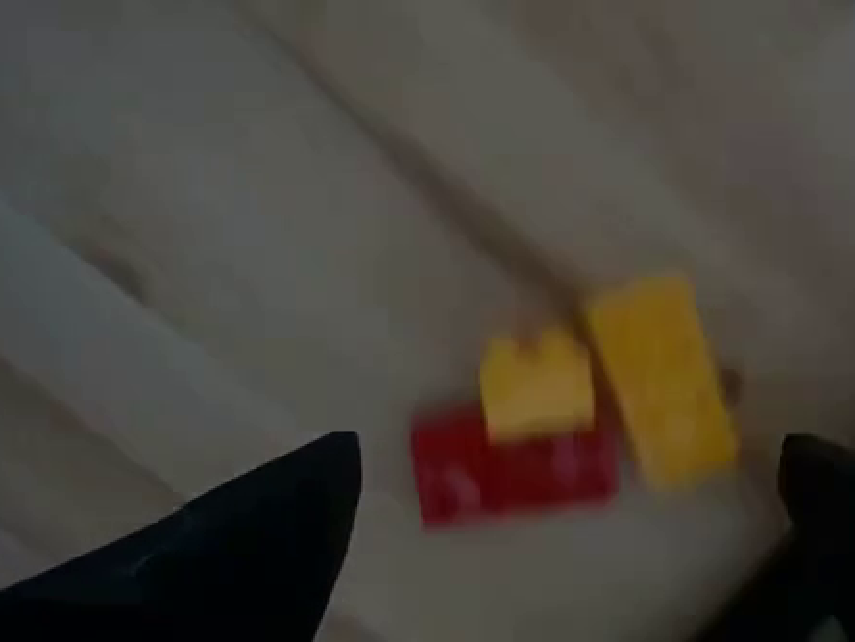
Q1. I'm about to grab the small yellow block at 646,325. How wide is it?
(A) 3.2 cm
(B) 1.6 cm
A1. A

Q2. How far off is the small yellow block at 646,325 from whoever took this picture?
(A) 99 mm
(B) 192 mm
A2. B

